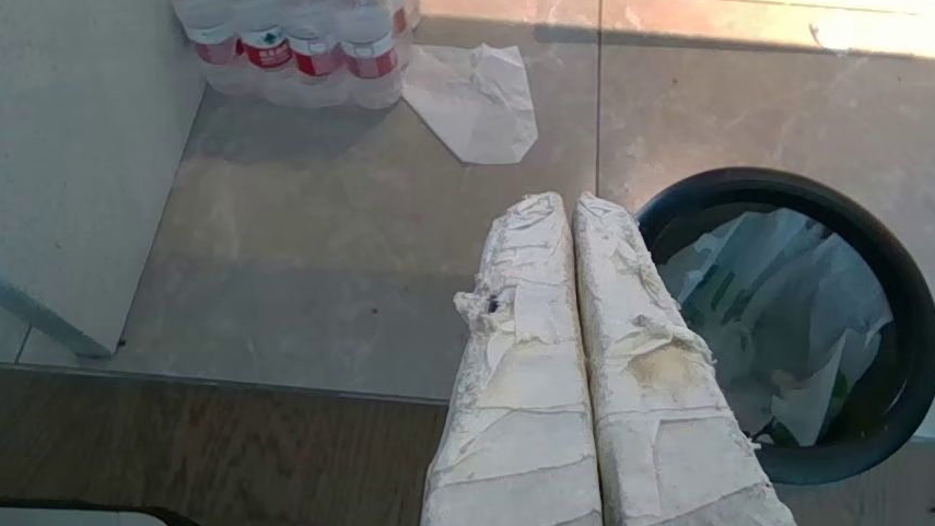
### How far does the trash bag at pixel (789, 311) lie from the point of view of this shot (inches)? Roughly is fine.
21

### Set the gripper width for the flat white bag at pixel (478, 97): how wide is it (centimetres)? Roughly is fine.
16

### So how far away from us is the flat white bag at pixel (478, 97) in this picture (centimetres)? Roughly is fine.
93

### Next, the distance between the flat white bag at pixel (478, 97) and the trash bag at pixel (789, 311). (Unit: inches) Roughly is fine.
21

